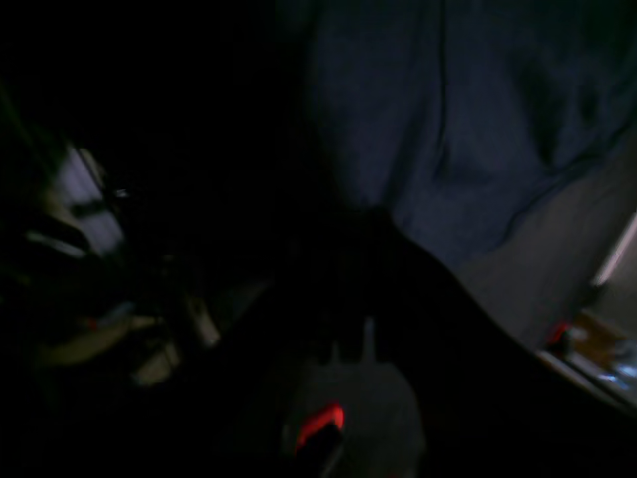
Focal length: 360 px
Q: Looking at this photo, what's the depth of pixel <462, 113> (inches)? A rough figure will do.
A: Estimated at 7in.
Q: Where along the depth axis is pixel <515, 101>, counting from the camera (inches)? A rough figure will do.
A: It's 8in away.
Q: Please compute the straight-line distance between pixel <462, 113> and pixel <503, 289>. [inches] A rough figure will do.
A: I'd say 10in.
